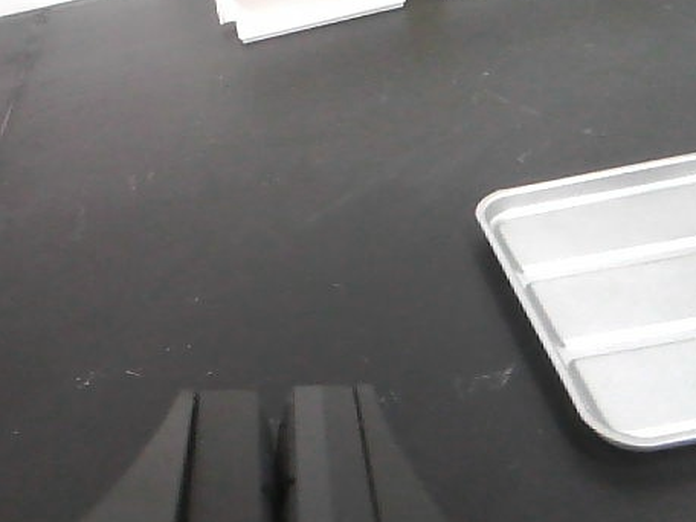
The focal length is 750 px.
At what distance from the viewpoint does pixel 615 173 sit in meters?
0.359

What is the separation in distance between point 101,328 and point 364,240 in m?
0.128

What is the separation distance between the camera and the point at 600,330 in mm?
296

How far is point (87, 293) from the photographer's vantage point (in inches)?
13.97

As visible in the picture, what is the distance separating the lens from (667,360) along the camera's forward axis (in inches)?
11.06

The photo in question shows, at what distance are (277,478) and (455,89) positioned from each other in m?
0.396

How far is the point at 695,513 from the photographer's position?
0.778 feet

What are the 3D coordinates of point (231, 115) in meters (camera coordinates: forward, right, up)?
(0.481, -0.075, 0.094)

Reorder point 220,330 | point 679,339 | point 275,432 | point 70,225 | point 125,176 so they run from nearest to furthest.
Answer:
point 275,432
point 679,339
point 220,330
point 70,225
point 125,176

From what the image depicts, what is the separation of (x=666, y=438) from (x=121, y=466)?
0.187 meters

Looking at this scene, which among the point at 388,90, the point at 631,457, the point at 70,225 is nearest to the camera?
the point at 631,457

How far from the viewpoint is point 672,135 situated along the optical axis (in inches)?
15.46

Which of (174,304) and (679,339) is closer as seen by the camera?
(679,339)

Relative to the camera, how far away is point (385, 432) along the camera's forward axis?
0.335 ft

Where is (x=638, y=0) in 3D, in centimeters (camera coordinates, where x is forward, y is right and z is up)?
(52.1, 19.1, 17.3)

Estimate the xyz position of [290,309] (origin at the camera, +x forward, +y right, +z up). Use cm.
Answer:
(32.8, -2.5, -2.1)

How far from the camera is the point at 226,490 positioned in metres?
0.089

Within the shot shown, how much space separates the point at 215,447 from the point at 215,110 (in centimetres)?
41.6

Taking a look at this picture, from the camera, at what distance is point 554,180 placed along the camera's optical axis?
37.5 centimetres

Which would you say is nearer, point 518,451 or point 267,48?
point 518,451

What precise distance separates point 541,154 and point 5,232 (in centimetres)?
29.2

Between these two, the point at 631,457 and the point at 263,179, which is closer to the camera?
the point at 631,457
